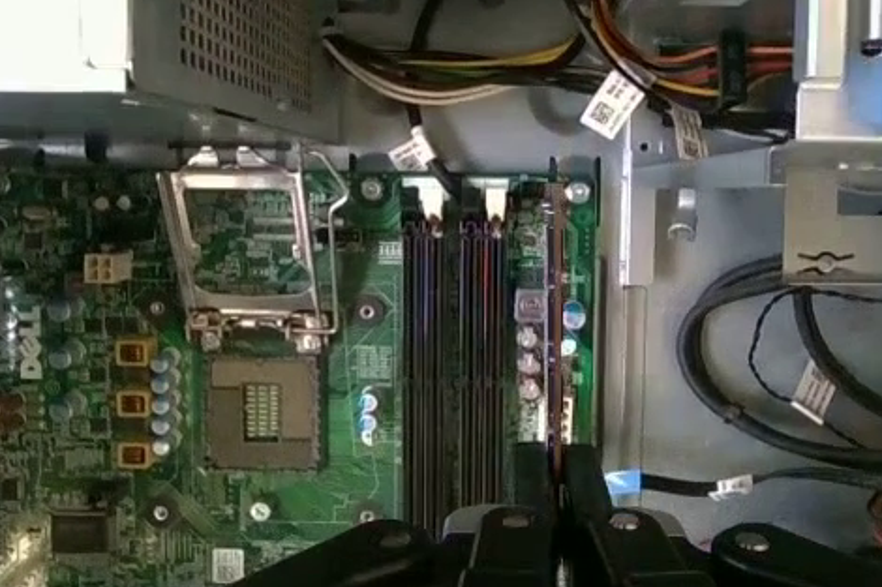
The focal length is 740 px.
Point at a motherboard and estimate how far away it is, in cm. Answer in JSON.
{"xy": [92, 344], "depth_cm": 26.2}
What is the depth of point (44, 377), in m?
0.263
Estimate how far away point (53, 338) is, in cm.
26.2
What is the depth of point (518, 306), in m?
0.255
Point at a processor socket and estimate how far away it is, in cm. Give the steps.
Position in the image: (263, 407)
Edges: (207, 413), (318, 413)
Span in pixels = 318 - 207 = 111 px
True span ~ 3.9 cm
Distance from the camera = focal length * true span / span in pixels = 740 * 3.9 / 111 = 26.0 cm
